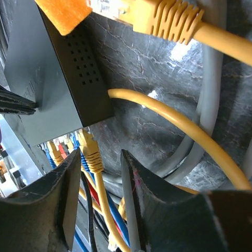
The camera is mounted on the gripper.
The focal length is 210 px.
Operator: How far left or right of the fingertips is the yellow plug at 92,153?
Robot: left: 0.006m
